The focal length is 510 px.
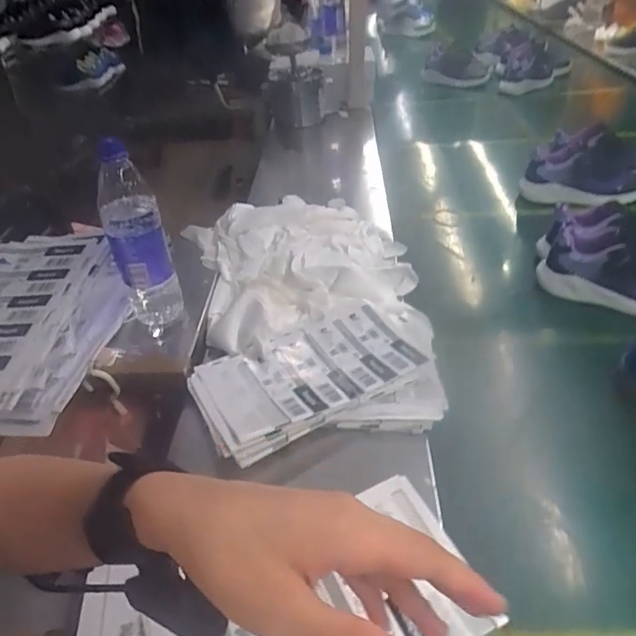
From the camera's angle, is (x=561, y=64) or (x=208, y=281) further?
(x=561, y=64)

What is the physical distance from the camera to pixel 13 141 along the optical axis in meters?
1.656

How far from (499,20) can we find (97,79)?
1.789 metres

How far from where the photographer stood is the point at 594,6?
6.776 ft

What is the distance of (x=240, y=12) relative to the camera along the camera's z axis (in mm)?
2171

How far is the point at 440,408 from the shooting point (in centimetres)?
53.0

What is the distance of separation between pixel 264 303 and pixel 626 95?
1.492 meters

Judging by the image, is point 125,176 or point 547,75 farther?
point 547,75

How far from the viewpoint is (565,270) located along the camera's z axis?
69.9 cm

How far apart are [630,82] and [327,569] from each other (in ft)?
5.787

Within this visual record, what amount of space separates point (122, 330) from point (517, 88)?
136.7 centimetres

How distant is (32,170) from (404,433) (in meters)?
1.670

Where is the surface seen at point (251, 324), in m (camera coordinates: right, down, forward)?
(-0.082, 0.008, 0.624)

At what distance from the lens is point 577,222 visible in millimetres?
745

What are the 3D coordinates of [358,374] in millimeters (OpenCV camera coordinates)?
(44, 63, 565)

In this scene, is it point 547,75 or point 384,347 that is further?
point 547,75

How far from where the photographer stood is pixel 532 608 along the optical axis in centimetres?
44.0

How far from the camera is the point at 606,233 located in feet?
2.326

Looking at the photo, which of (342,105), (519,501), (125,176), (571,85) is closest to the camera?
(519,501)

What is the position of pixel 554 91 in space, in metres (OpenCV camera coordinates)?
(0.700, -0.670, 1.509)

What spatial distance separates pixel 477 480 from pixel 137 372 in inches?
15.26

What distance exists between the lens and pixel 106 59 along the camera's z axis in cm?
225.7

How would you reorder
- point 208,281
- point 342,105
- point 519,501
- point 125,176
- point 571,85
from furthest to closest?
1. point 571,85
2. point 342,105
3. point 208,281
4. point 125,176
5. point 519,501
